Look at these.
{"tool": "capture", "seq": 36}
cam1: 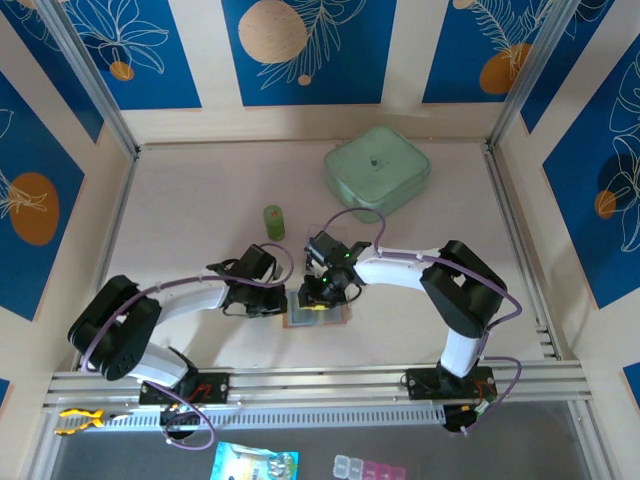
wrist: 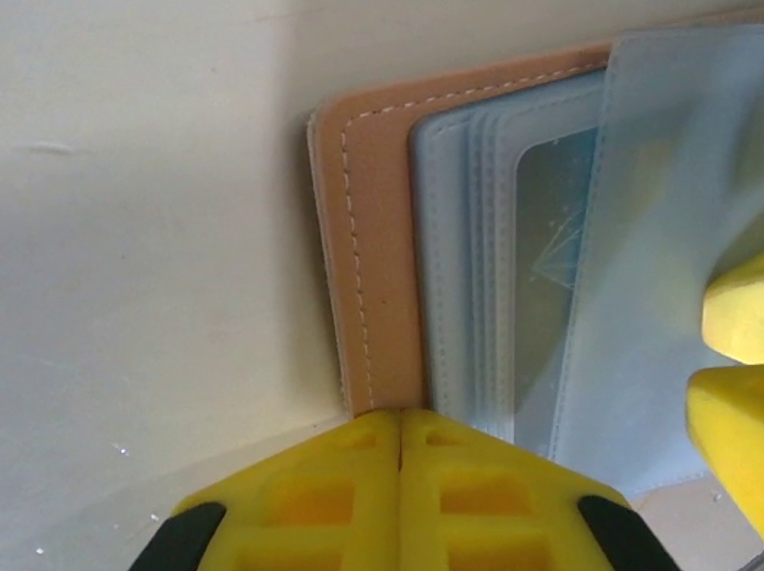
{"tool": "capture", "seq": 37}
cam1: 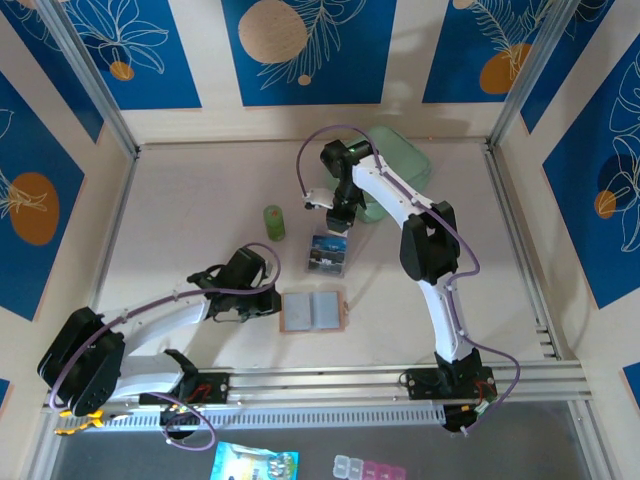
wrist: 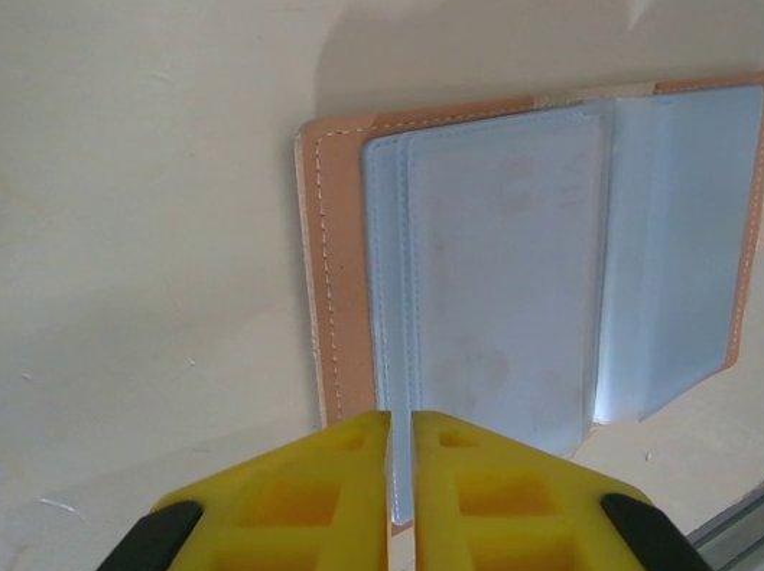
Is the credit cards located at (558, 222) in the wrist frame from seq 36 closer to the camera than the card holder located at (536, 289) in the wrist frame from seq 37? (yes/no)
yes

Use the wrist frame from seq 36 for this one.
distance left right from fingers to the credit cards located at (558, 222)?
right: 0.023 m

